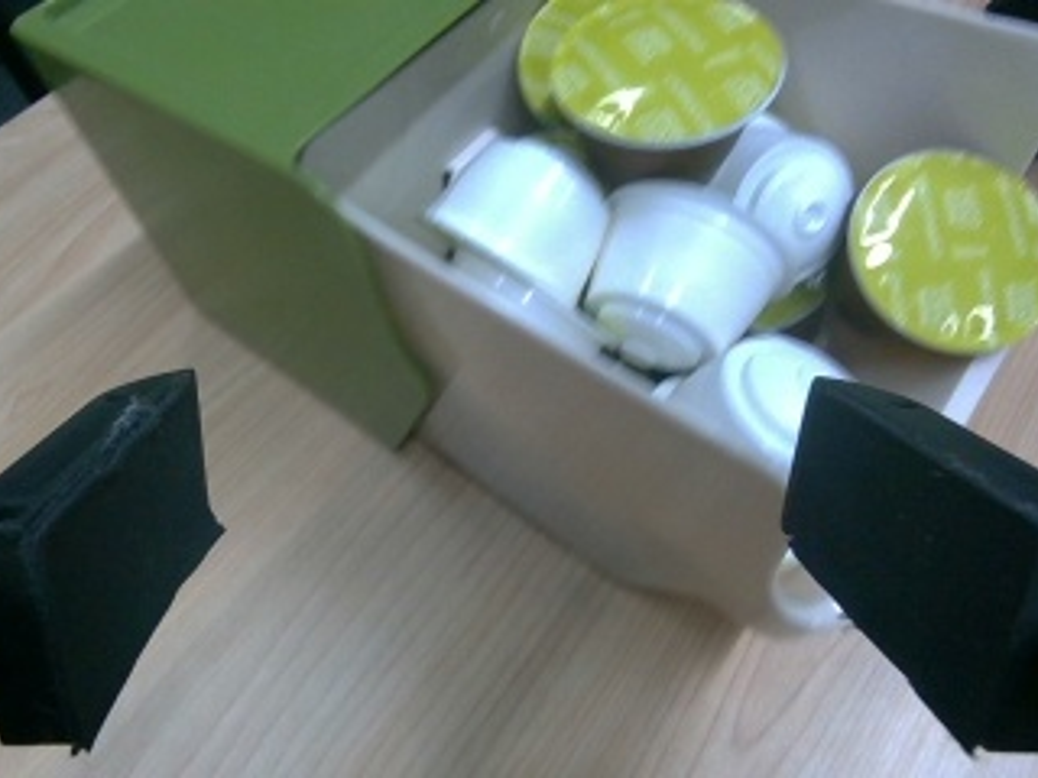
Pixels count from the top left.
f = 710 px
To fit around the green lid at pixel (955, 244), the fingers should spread 5 cm.
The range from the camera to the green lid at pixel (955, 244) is 18 cm.
